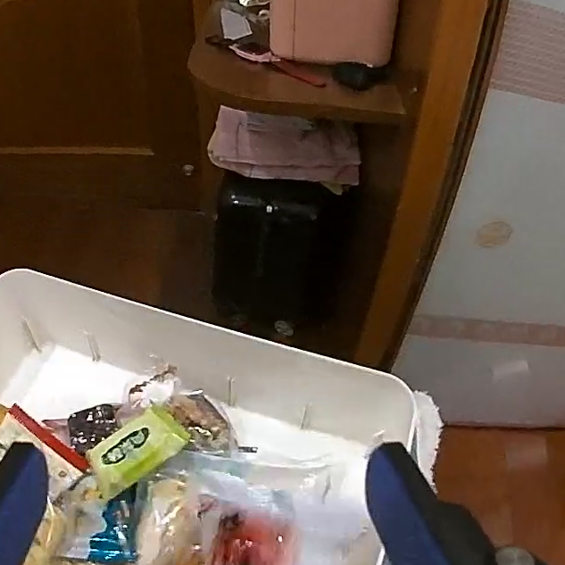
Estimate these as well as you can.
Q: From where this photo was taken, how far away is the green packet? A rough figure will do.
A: about 35 cm
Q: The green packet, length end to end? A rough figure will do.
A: about 7 cm
